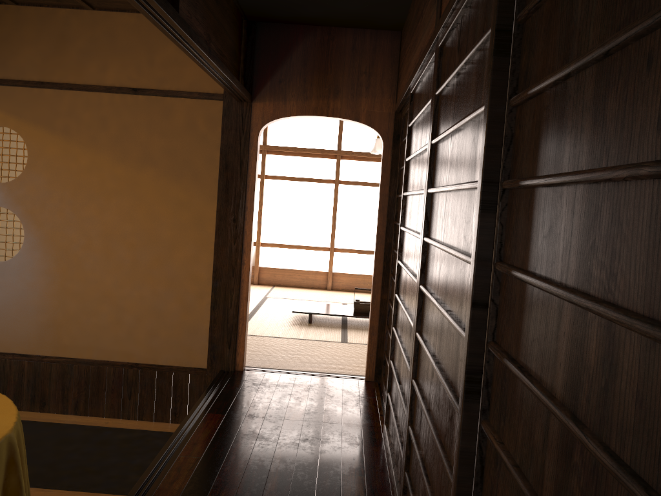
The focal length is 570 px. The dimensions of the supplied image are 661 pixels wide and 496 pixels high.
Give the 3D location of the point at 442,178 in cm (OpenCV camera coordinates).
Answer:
(40, -19, 204)

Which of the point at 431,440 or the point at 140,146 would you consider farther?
the point at 140,146

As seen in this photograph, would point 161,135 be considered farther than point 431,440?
Yes

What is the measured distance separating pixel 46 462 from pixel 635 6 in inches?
157

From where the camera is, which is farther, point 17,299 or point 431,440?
point 17,299

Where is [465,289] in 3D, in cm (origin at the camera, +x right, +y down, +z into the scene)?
(36, 16, 154)

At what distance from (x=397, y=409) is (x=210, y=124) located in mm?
2474

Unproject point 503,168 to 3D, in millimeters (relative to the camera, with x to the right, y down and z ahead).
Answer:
(409, -147, 1350)

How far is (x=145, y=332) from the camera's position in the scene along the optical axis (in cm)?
431

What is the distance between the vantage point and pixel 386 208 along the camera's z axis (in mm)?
4214

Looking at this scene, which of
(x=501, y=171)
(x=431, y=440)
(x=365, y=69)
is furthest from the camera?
(x=365, y=69)

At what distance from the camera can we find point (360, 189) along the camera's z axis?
1266 cm

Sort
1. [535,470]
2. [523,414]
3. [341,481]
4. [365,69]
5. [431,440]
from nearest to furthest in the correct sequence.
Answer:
[535,470] → [523,414] → [431,440] → [341,481] → [365,69]

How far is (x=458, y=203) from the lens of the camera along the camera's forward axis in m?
1.72

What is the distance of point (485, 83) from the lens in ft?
4.86

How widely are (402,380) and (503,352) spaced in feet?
5.18

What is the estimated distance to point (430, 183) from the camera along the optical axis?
2274 millimetres

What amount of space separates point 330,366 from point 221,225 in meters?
1.43

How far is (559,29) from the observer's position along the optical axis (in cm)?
109

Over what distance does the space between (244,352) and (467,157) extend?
308 centimetres

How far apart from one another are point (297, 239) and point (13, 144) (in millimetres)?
7555

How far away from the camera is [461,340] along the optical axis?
154 cm

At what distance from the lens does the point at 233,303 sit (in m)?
4.28
